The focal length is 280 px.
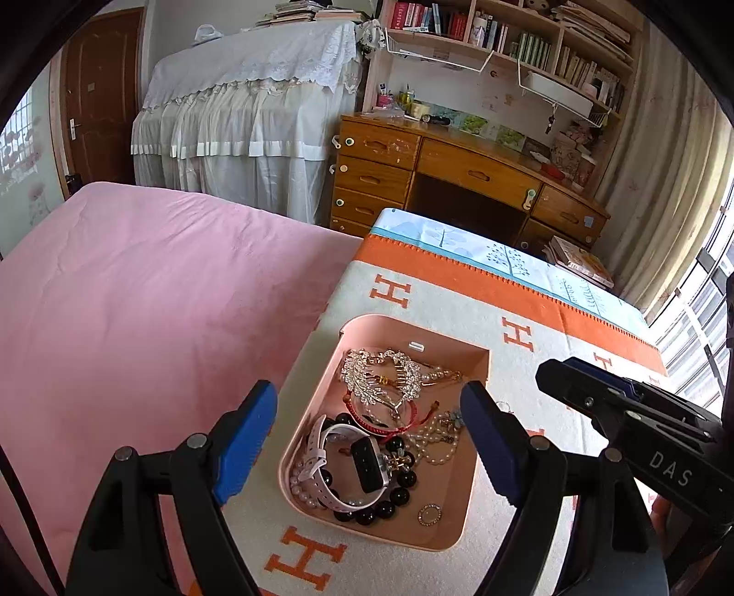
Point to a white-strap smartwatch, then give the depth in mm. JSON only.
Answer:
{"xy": [353, 463], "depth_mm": 197}

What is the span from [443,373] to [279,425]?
15.9cm

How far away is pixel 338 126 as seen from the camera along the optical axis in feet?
3.42

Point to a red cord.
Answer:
(395, 424)

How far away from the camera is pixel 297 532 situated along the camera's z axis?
0.511 feet

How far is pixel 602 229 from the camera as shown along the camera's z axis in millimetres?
824

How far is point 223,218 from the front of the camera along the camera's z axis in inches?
24.98

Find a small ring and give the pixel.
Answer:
(430, 514)

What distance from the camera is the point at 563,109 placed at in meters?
0.90

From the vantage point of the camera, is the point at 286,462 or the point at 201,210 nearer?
the point at 286,462

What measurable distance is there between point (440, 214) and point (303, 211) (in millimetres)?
680

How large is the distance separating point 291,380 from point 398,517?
15.1cm

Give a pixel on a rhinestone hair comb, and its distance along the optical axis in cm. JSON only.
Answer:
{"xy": [381, 374], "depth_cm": 25.5}

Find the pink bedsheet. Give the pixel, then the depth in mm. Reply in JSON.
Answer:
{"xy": [138, 298], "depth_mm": 433}

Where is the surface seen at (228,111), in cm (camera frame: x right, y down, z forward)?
(-63.2, -91.9, 94.4)

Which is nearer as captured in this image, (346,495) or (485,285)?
(346,495)

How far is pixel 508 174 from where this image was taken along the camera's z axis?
2.874ft

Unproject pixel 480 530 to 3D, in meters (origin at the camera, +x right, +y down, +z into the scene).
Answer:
(0.095, 0.180, 0.165)

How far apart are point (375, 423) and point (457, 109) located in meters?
1.57

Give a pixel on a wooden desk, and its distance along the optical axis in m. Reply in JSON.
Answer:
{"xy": [459, 174], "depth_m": 0.954}

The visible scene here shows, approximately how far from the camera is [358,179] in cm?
111.4

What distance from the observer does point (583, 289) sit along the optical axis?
0.44 m

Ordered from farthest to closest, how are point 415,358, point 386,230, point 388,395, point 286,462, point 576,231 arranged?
point 576,231, point 386,230, point 415,358, point 388,395, point 286,462
